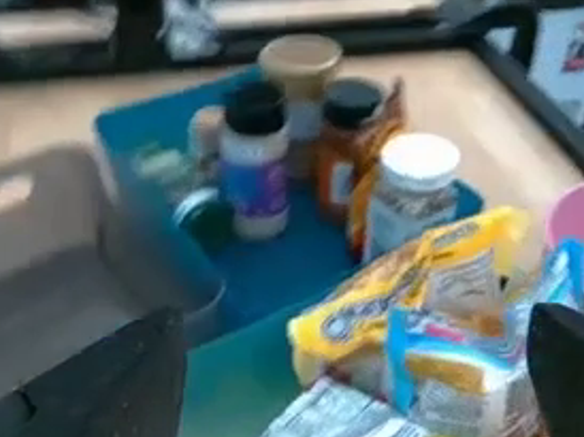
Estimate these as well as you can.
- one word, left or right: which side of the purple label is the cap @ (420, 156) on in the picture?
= right
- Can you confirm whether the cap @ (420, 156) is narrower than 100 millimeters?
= yes
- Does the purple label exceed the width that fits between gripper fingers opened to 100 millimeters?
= no
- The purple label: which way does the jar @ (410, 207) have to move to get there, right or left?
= left
